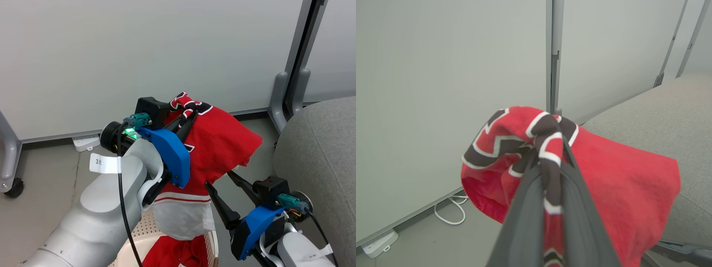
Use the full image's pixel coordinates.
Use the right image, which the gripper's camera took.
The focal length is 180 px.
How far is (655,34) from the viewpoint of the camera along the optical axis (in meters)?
0.99

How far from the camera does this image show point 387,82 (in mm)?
449

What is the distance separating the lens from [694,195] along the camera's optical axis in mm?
335

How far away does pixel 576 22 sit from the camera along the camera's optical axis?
65.8cm

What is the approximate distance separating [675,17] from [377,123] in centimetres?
157.4

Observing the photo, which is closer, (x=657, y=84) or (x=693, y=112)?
(x=693, y=112)

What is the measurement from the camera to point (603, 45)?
2.609 feet

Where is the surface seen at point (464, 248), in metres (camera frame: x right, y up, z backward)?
(-0.228, -0.378, -0.629)

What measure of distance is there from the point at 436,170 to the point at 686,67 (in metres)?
1.65

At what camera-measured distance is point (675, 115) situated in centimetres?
52.0

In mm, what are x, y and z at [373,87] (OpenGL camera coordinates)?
(-364, 105, -439)

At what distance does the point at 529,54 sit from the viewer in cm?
62.2

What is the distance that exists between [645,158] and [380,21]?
21.31 inches

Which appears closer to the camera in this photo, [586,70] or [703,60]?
[586,70]

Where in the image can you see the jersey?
[627,185]

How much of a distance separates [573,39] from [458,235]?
841mm

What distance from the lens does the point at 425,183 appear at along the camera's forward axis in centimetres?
63.8
